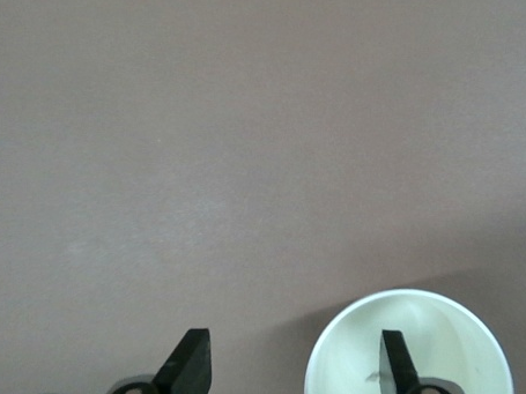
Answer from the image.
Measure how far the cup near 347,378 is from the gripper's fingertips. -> About 3 in straight-line.
